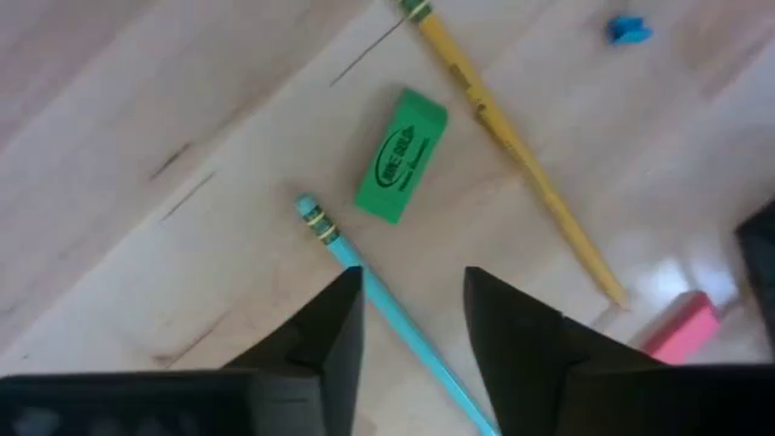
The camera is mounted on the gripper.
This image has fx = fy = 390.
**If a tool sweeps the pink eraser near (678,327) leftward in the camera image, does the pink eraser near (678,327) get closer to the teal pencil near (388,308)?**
yes

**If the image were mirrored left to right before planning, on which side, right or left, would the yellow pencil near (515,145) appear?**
left

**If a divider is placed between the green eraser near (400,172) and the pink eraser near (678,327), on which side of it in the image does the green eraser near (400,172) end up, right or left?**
left

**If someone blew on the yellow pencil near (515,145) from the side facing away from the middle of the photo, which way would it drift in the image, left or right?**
left

